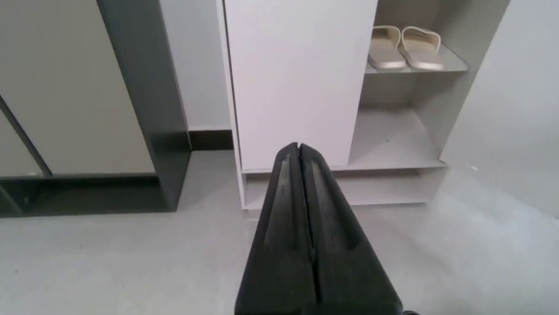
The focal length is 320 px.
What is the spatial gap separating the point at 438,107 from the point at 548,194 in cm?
27.6

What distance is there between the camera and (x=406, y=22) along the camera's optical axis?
0.762m

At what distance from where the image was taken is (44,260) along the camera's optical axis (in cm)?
66.7

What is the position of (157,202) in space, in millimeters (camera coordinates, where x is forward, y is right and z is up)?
(766, -306, -113)

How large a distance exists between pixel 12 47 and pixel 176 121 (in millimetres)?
375

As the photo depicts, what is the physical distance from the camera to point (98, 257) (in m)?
0.674

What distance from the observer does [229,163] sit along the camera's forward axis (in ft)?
3.036

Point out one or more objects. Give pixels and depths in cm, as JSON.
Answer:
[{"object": "floor", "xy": [111, 260], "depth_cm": 67.0}]

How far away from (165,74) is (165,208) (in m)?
0.329

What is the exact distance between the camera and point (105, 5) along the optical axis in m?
0.485

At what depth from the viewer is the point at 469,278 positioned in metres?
0.652

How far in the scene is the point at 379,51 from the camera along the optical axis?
2.120ft

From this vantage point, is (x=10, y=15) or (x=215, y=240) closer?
(x=10, y=15)

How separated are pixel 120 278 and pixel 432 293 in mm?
649

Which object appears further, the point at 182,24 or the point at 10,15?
the point at 182,24

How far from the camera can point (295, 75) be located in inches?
21.93

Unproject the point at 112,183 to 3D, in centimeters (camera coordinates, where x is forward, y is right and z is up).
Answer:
(81.6, -44.8, -7.0)

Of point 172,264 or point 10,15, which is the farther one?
point 172,264
